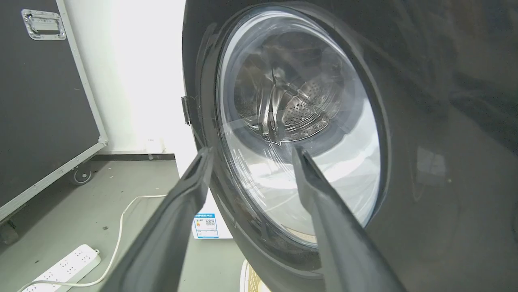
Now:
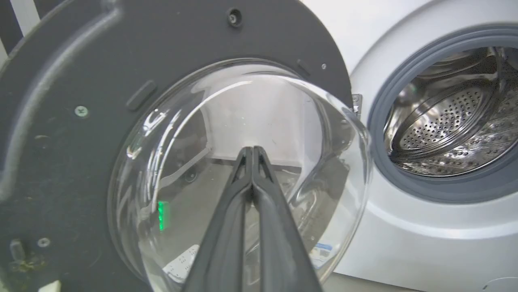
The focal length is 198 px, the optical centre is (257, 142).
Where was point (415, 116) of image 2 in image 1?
[290, 98]
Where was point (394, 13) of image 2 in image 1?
out of view
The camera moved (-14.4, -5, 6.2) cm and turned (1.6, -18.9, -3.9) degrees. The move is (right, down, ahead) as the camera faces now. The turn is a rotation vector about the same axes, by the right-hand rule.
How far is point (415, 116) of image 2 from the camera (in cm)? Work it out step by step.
Match in image 1: (290, 98)
Lens distortion: too large to triangulate
Depth ≈ 66.0 cm
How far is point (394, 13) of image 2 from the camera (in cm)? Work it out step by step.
Match in image 1: out of view, so can't triangulate
Depth ≈ 30.4 cm
